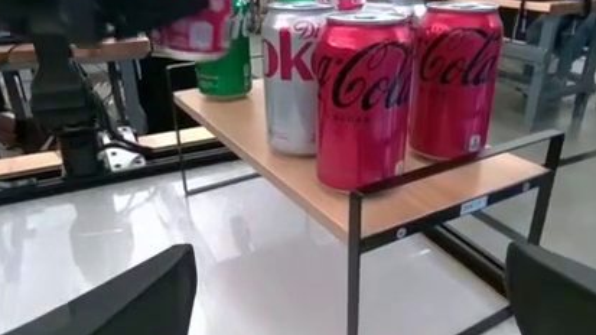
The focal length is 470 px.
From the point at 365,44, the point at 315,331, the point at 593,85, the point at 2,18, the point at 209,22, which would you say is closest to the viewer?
the point at 365,44

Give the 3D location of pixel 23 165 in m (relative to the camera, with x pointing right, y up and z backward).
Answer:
(-0.437, 0.003, -0.756)

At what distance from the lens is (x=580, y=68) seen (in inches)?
138.64

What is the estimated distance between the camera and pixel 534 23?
128.92 inches

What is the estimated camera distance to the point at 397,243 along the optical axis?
0.548 metres

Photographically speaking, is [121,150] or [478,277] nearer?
[478,277]

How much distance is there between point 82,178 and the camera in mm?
705

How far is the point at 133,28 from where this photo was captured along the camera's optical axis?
342 mm

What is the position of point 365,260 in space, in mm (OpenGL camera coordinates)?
(77, -105, -521)

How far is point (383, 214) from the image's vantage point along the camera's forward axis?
12.42 inches

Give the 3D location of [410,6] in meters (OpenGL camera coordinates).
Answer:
(0.099, 0.140, -0.416)

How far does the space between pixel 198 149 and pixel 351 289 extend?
53.1 centimetres

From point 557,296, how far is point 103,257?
0.538 m

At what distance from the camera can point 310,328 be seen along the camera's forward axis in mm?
427

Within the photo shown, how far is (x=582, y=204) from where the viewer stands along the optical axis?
7.306 feet

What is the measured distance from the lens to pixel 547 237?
1.967 metres

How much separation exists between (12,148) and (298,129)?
237.4 centimetres

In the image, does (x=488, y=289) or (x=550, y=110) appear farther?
(x=550, y=110)

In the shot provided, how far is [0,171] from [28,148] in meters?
1.854

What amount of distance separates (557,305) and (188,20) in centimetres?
34.0

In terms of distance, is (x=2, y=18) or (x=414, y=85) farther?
(x=414, y=85)

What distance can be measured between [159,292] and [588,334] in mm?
76

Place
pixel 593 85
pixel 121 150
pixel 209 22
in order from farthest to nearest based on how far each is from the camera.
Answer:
pixel 593 85 → pixel 121 150 → pixel 209 22
